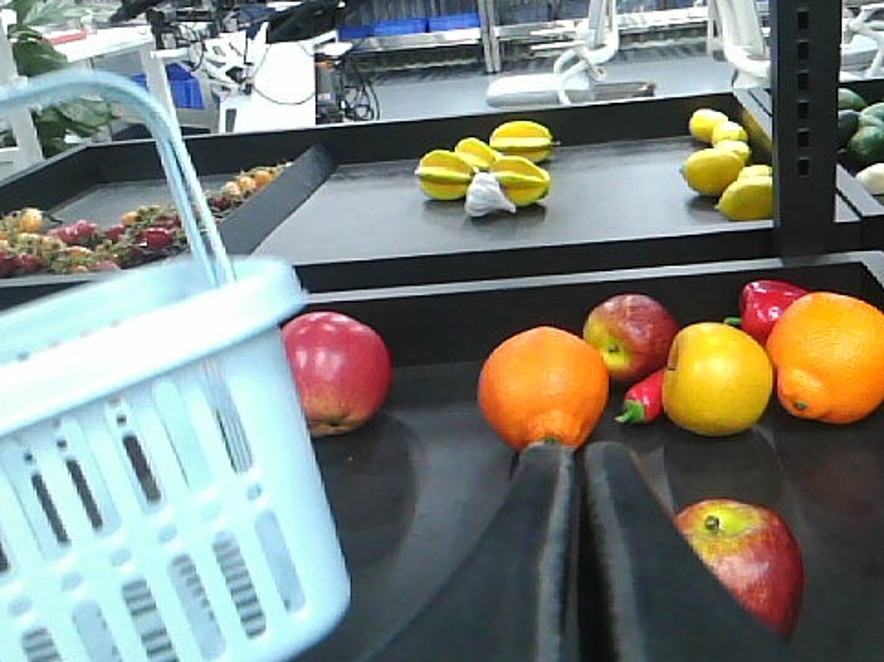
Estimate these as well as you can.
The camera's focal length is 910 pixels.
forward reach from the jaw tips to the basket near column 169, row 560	17.9 cm
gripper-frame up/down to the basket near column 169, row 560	down 14.4 cm
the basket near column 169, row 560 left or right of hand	left
